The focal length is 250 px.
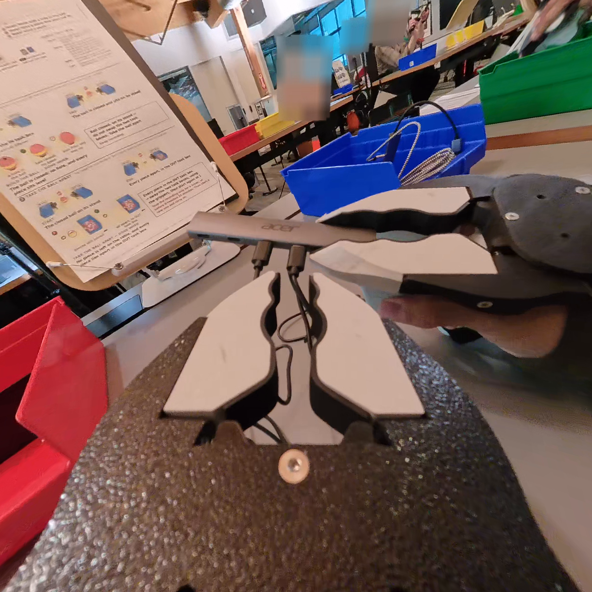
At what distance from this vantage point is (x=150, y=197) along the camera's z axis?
414 mm

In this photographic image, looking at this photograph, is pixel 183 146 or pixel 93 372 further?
pixel 183 146

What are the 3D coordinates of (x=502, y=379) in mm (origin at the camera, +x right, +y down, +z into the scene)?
(150, 60, 181)

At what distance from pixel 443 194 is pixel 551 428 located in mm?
157

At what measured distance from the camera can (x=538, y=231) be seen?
11.9 cm

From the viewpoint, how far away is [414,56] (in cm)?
246.2

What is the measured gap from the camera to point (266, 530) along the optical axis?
0.135 feet

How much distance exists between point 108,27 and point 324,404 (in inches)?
27.16

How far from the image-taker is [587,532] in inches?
4.67

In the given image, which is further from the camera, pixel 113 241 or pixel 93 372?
pixel 113 241

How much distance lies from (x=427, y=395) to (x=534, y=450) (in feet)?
0.481

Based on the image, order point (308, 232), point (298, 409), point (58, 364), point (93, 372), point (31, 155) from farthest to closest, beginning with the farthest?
point (31, 155)
point (93, 372)
point (58, 364)
point (298, 409)
point (308, 232)

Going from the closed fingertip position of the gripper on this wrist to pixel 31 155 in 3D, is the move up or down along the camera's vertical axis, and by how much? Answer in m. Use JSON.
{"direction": "up", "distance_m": 0.197}

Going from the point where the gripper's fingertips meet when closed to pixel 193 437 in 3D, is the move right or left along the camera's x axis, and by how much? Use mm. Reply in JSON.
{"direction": "left", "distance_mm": 23}

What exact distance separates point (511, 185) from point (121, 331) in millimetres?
554

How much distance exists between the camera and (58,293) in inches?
52.00

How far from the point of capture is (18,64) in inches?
14.87

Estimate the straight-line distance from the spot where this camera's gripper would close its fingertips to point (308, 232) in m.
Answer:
0.033

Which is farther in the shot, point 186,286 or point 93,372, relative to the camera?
point 186,286

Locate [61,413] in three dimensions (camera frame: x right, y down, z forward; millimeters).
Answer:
(-208, 104, 220)

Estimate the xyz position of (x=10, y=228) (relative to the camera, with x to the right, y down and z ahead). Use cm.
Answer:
(-70.3, -16.7, 61.1)

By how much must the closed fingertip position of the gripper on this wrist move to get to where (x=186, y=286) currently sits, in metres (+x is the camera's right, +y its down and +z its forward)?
(-0.220, -0.008, 0.357)

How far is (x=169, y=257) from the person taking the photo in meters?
2.050

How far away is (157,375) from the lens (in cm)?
7.2

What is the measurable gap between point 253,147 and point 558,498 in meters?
1.935

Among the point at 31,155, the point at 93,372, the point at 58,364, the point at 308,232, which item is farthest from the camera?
the point at 31,155

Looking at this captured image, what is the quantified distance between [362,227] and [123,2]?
733.8 cm
